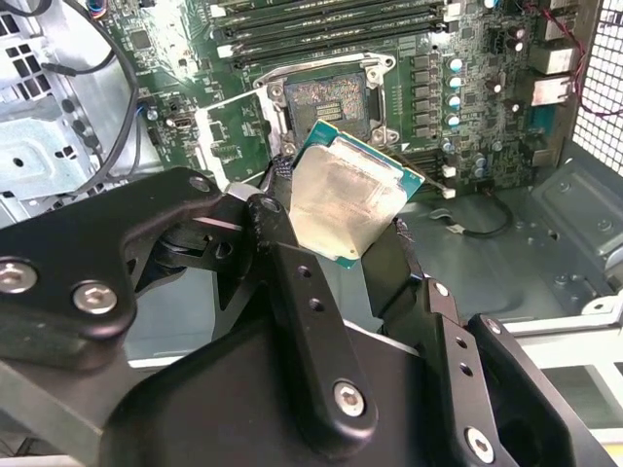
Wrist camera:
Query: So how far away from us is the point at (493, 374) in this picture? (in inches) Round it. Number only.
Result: 4
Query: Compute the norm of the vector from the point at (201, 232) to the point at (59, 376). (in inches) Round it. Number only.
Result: 2
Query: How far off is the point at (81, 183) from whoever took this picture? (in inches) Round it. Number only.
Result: 9
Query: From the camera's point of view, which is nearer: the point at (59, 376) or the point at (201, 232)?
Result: point at (59, 376)
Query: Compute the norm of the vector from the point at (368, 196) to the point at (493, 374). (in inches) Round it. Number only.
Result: 3
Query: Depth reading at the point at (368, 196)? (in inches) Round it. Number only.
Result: 6
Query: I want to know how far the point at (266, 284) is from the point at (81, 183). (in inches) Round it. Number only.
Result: 8
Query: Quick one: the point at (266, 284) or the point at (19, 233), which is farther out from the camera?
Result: point at (266, 284)
